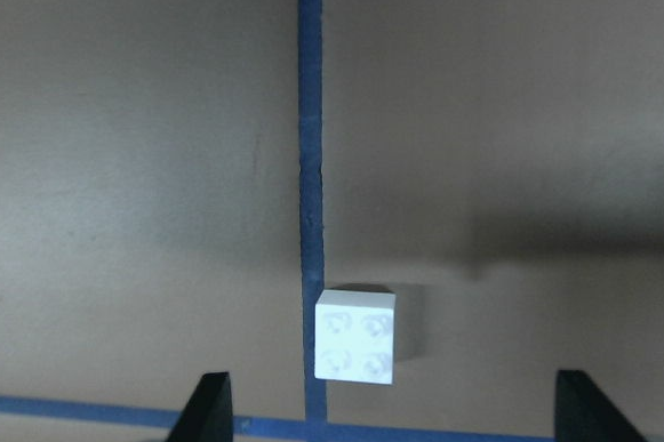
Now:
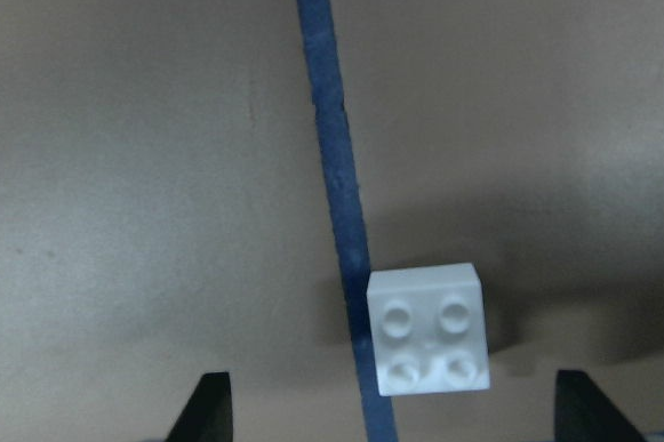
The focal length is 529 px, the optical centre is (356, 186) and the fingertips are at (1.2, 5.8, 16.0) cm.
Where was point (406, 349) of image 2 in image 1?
[339, 348]
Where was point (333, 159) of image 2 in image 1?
[307, 205]
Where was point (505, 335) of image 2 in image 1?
[410, 348]
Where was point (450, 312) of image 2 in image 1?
[369, 325]
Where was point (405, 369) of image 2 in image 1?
[336, 362]
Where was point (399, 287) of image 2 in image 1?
[340, 304]
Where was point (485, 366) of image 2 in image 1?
[390, 368]
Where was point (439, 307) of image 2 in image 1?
[363, 320]
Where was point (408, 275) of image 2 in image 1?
[348, 296]
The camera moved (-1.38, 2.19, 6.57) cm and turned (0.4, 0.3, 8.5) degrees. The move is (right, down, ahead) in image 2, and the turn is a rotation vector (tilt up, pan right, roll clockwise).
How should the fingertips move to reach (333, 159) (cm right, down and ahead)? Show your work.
Same point in image 1: (307, 205)
Lens distortion: small
With the camera's turn undone = (307, 205) rotated by (-0.4, -0.3, -8.5) degrees = (308, 216)
Disparity in y = 216 - 159 = 57 px
Pixels from centre = 216 - 186 = 30 px
Depth = (focal length * move down - pixels from centre * move ahead) / disparity = (529 * 2.19 - 30 * 6.57) / 57 = (1158.51 - 197.1) / 57 = 961.41 / 57 = 16.9 cm
Right of the camera = (x - centre x) * depth / focal length = (333 - 356) * 16.9 / 529 = -0.7 cm
Down from the camera = (y - centre y) * depth / focal length = (159 - 186) * 16.9 / 529 = -0.9 cm
From the fingertips = (right, down, depth) - fingertips = (-0.7, -0.9, 16.9) - (1.2, 5.8, 16.0) = (-1.9, -6.7, 0.9) cm
If I closed now, would that point be between the fingertips? no
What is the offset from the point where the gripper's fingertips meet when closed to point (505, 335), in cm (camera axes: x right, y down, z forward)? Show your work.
Same point in image 1: (410, 348)
Lens distortion: small
With the camera's turn undone = (410, 348) rotated by (-0.4, -0.3, -8.5) degrees = (431, 342)
Disparity in x = 431 - 505 = -74 px
Pixels from centre = 431 - 356 = 75 px
Depth = (focal length * move right - pixels from centre * move ahead) / disparity = (529 * (-1.38) - 75 * 6.57) / (-74) = (-730.02 - 492.75) / (-74) = -1222.77 / (-74) = 16.5 cm
Right of the camera = (x - centre x) * depth / focal length = (505 - 356) * 16.5 / 529 = 4.6 cm
Down from the camera = (y - centre y) * depth / focal length = (335 - 186) * 16.5 / 529 = 4.6 cm
From the fingertips = (right, down, depth) - fingertips = (4.6, 4.6, 16.5) - (1.2, 5.8, 16.0) = (3.4, -1.2, 0.5) cm
If I closed now, would that point be between the fingertips? maybe
